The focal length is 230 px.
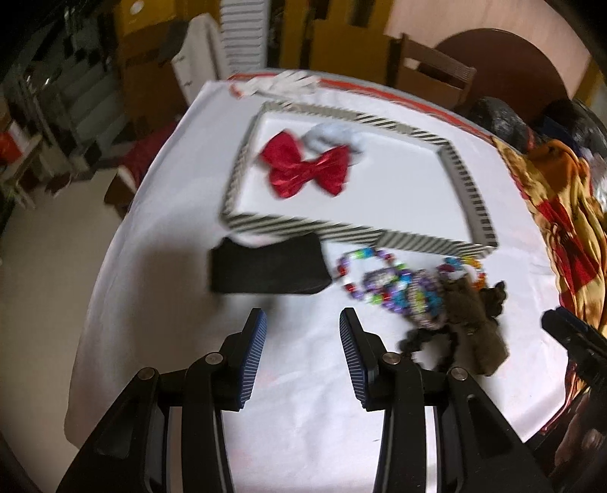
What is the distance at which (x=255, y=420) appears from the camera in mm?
155

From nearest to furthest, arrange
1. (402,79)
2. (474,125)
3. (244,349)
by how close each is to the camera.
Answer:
(244,349), (474,125), (402,79)

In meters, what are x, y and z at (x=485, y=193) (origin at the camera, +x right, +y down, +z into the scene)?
(0.345, -0.116, 0.334)

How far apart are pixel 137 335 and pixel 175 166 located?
0.722ft

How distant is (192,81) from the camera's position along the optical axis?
0.654 metres

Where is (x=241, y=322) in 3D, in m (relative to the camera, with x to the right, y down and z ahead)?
(-0.055, 0.059, 0.192)

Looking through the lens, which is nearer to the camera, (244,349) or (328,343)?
(244,349)

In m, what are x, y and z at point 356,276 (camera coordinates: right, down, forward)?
(0.050, 0.021, 0.224)

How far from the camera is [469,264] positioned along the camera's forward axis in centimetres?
24.9

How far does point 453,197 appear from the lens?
0.302m

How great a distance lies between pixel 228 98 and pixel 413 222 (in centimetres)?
40.0

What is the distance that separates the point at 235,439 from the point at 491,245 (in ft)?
1.181

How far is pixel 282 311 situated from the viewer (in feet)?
0.659

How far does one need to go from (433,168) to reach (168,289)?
0.407 m

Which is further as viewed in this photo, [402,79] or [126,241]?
[402,79]

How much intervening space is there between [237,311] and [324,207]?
0.478ft

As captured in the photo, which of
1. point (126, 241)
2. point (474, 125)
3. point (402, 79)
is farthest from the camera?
point (402, 79)

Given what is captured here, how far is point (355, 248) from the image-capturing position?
0.237 m

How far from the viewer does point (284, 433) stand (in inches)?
6.00

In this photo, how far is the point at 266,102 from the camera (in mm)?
298

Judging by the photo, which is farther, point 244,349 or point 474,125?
point 474,125

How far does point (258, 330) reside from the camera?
0.330ft

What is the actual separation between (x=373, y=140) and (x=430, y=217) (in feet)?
0.518
